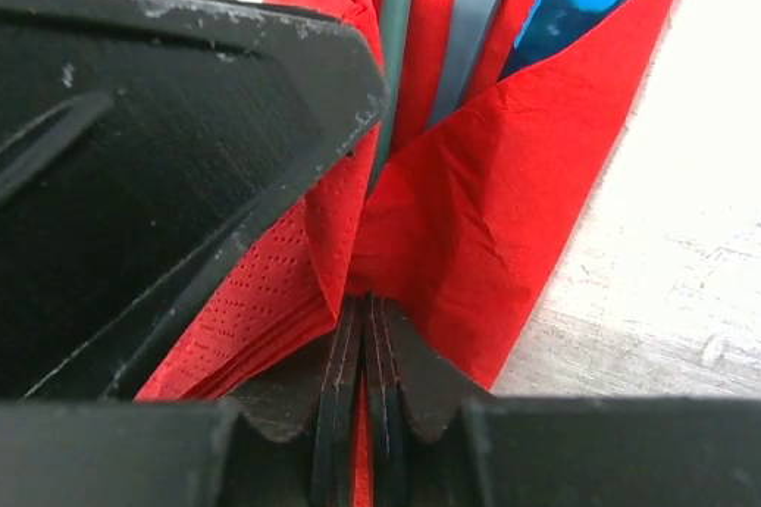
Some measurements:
Within 3 cm, is the end effector aimed at the napkin at pixel x=514, y=215?
(A) No (B) Yes
A
